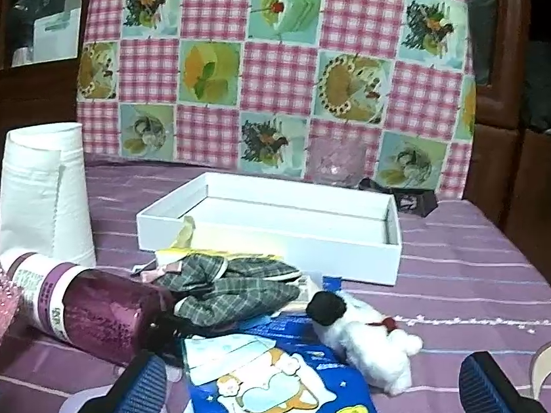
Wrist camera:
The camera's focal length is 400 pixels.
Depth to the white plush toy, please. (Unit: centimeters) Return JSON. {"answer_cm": 22.7}
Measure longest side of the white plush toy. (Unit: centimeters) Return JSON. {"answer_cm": 7.5}
